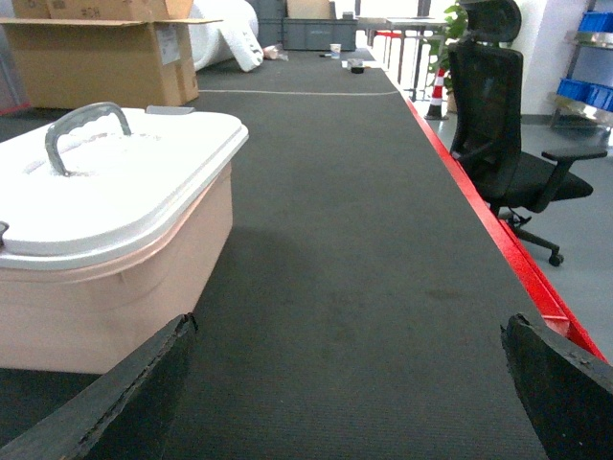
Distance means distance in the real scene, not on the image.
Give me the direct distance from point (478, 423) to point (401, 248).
Around 26.4 centimeters.
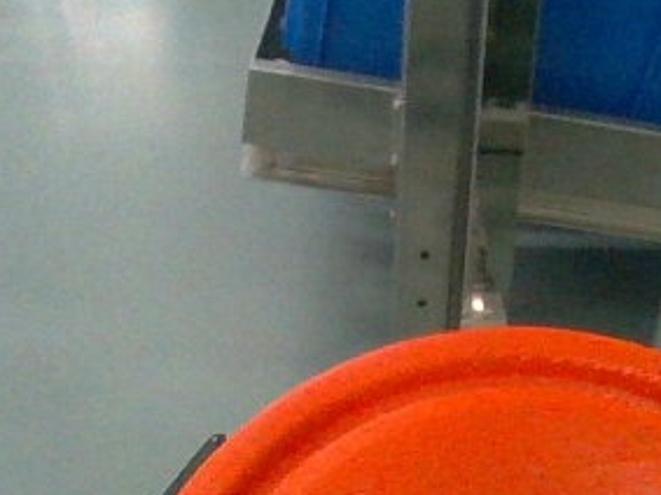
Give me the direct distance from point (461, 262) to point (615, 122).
Around 18.9 centimeters.
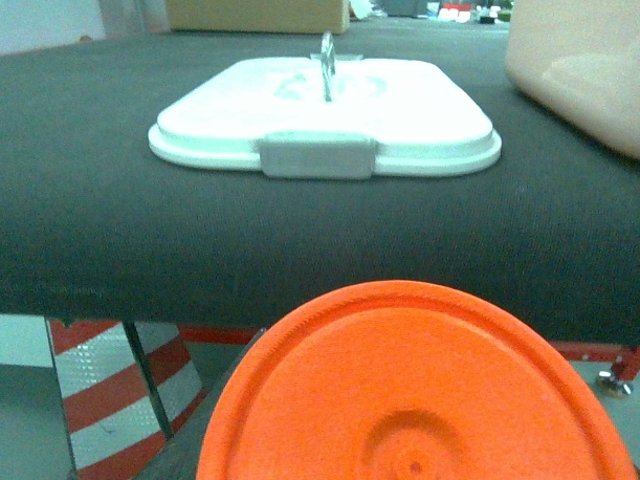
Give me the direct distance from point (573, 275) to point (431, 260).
Around 7.1 centimeters.
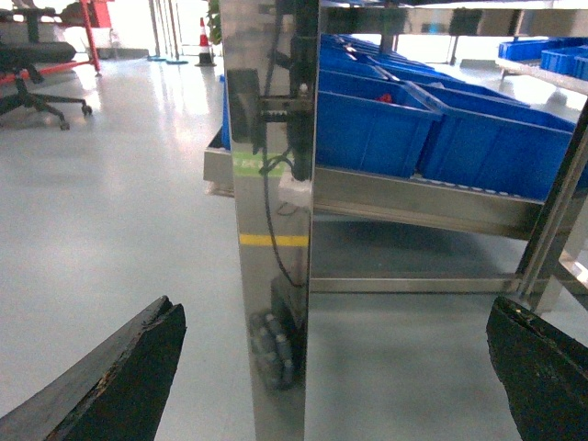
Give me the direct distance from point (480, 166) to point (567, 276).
Around 29.9 centimeters.
